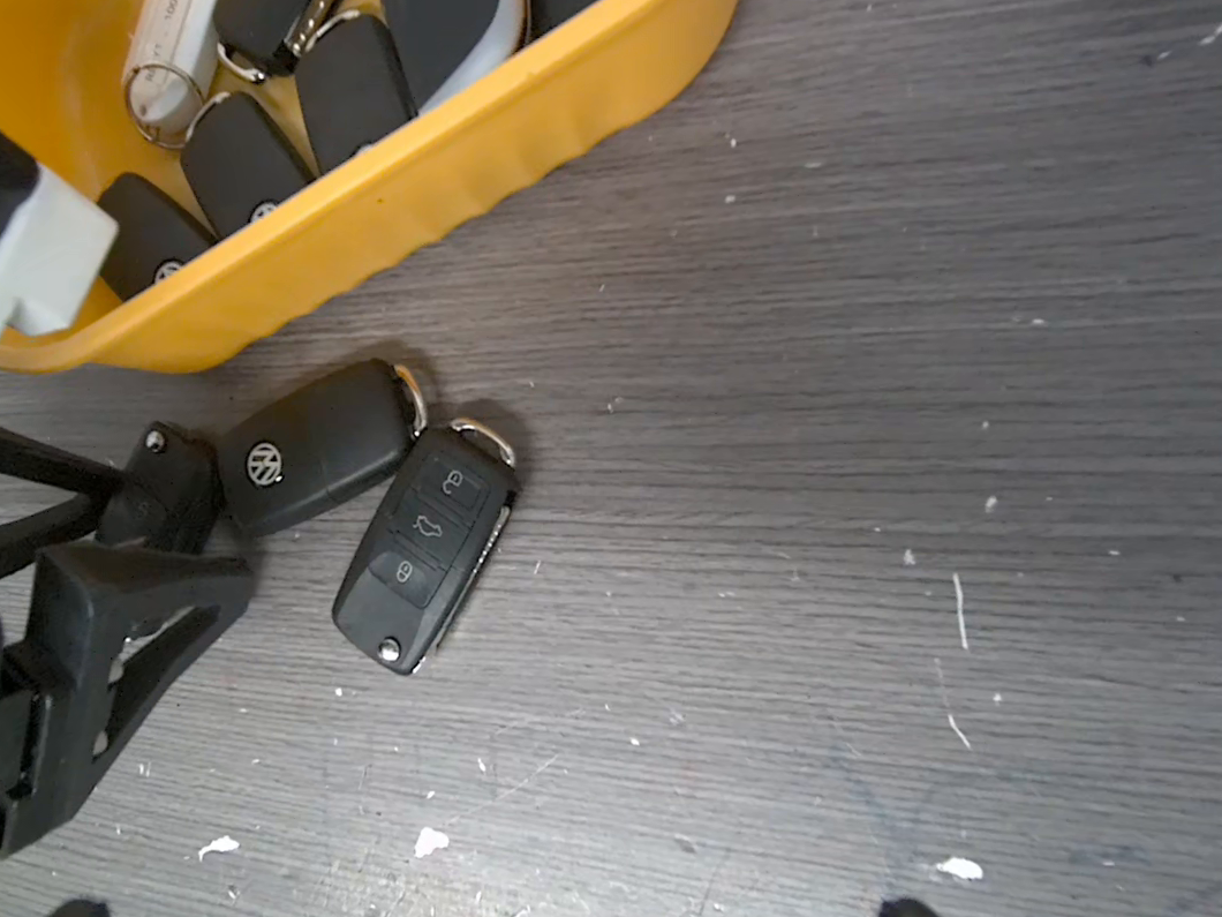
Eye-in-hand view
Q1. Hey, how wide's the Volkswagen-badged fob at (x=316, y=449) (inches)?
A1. Looks like 1.4 in.

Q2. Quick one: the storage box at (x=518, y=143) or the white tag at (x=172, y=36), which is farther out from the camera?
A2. Probably the white tag.

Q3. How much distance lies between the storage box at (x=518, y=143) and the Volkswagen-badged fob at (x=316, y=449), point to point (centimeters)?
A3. It comes to 9.8 cm.

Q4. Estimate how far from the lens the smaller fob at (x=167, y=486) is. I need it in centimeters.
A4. Looks like 24.0 cm.

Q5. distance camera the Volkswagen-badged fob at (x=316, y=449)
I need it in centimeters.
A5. It's about 22.8 cm away.

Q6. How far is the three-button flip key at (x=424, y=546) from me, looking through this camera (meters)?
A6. It's roughly 0.214 m from the lens.

